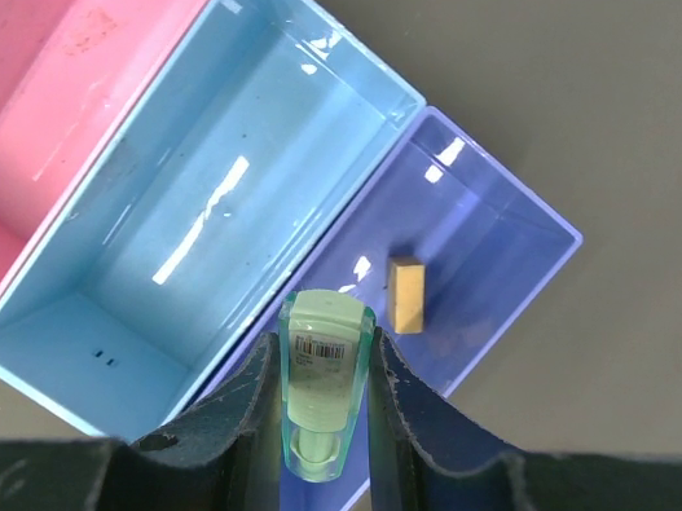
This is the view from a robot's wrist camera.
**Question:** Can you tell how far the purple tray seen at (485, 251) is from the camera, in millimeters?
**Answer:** 237 millimetres

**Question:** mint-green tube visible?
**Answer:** yes

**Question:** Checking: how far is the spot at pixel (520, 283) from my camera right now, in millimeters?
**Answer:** 191 millimetres

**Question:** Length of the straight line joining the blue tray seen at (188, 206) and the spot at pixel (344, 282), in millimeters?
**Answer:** 83 millimetres

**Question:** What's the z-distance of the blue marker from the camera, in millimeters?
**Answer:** This image doesn't seem to have a blue marker in it.

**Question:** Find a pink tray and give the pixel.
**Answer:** (47, 102)

